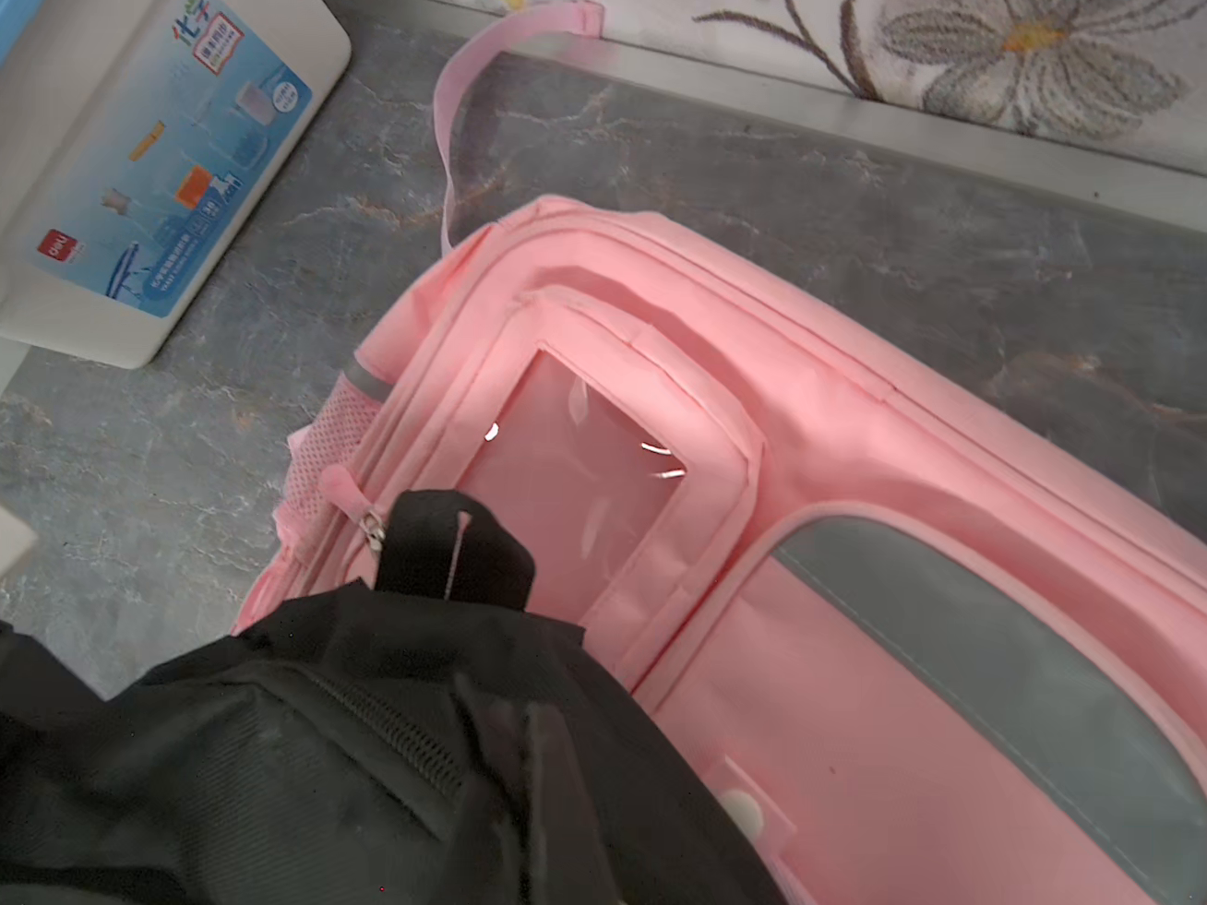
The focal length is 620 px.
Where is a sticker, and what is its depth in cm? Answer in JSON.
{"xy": [193, 118], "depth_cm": 38.5}
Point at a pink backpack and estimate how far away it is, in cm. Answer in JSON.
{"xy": [1023, 741], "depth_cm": 14.9}
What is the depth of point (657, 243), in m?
0.220
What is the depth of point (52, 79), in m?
0.321
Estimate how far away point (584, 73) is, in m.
0.353
